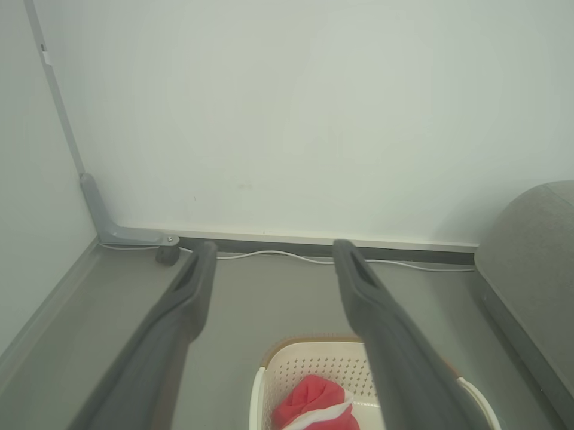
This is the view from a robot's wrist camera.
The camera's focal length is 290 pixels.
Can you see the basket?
yep

